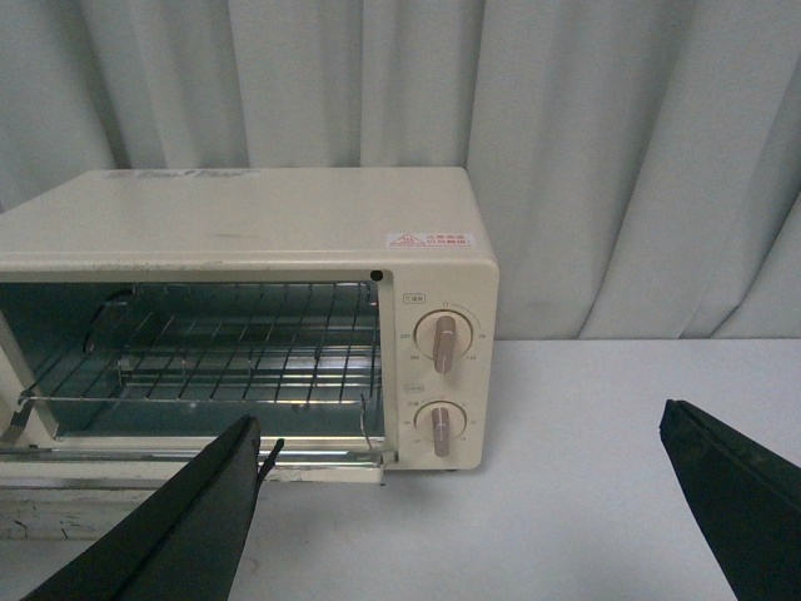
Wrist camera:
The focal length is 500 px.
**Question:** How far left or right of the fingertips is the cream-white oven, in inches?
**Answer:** Left: 9.1 in

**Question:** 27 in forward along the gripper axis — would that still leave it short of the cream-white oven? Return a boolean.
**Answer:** False

